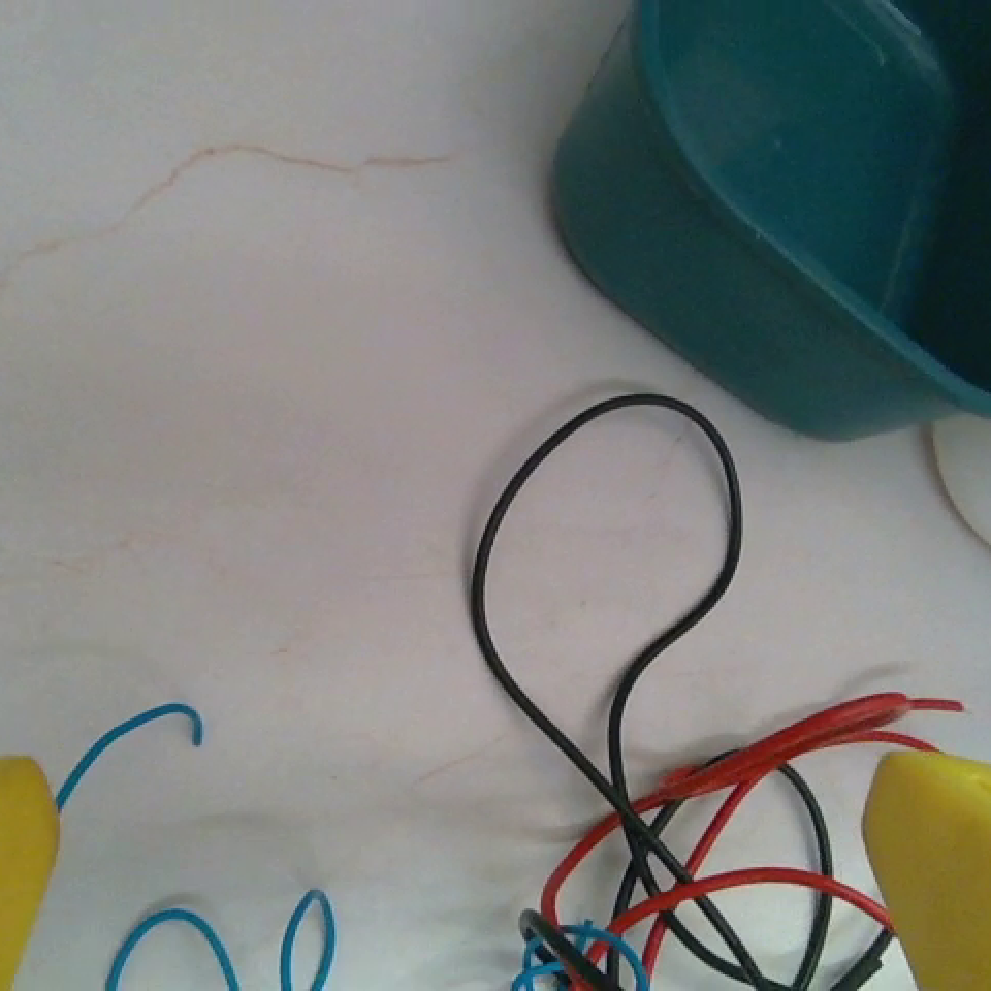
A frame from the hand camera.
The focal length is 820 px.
(1) Which side of the image centre has room free of the faint hairline crack at (x=230, y=149), left or right?
Solution: right
(2) If the image were rotated 180 degrees, which side would the teal tray at (x=841, y=197) be on, right or left?
Solution: left
